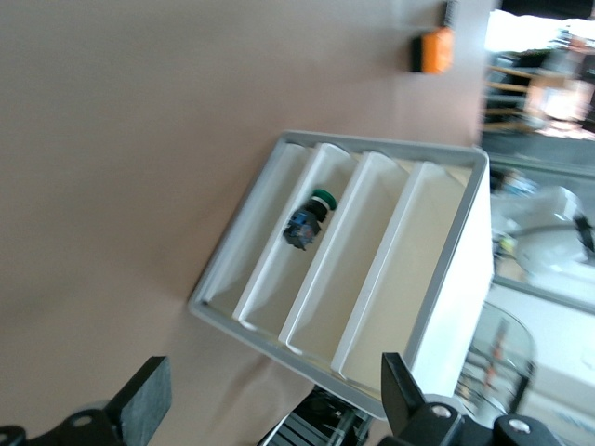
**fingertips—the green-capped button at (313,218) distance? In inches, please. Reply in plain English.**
Something like 12.0 in.

